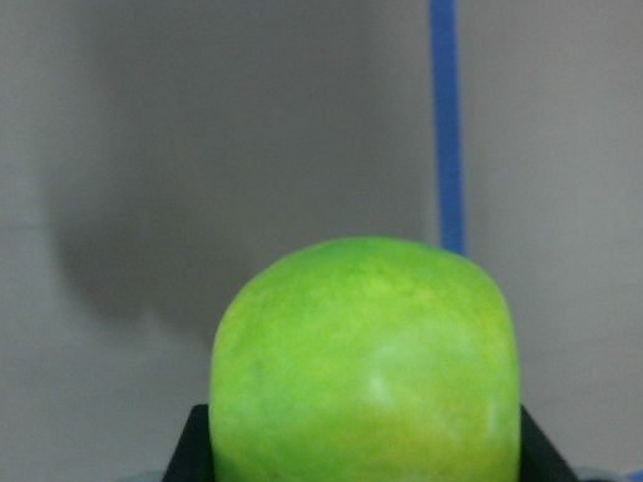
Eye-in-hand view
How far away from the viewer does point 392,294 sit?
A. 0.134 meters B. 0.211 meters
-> A
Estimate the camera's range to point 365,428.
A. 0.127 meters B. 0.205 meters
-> A
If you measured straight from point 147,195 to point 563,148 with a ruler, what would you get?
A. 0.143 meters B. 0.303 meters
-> A
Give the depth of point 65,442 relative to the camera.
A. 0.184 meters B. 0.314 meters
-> A
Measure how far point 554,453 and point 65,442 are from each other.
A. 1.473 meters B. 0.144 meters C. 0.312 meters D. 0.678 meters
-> B
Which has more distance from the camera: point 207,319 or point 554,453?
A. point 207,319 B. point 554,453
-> A
